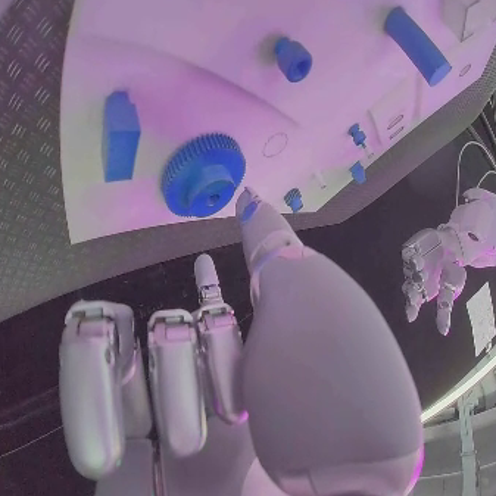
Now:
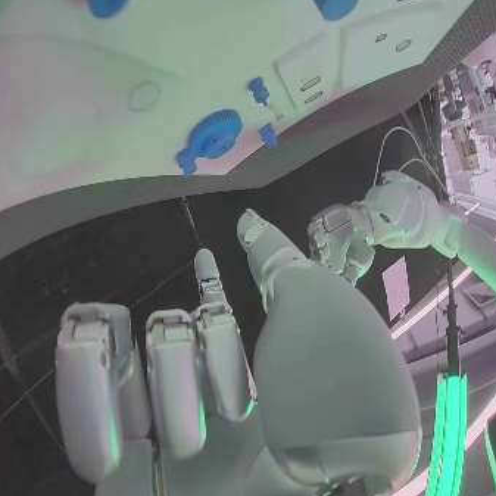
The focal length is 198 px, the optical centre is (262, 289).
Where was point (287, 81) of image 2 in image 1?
[378, 123]
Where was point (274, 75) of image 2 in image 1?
[368, 120]
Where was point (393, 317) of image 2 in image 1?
[479, 352]
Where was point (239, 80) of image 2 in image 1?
[342, 127]
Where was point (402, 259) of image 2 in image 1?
[486, 284]
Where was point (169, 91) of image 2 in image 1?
[292, 140]
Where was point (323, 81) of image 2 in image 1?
[404, 117]
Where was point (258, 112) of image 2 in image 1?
[353, 153]
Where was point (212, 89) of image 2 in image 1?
[322, 136]
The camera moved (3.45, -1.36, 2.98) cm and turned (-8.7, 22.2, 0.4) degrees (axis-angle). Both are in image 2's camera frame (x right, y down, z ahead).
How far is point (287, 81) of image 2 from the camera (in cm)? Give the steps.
Same point in image 1: (378, 123)
Lens distortion: too large to triangulate
Depth by eye ≈ 15.1 cm
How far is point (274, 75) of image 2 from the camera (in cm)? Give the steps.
Same point in image 1: (368, 120)
Lens distortion: too large to triangulate
Depth by eye ≈ 14.5 cm
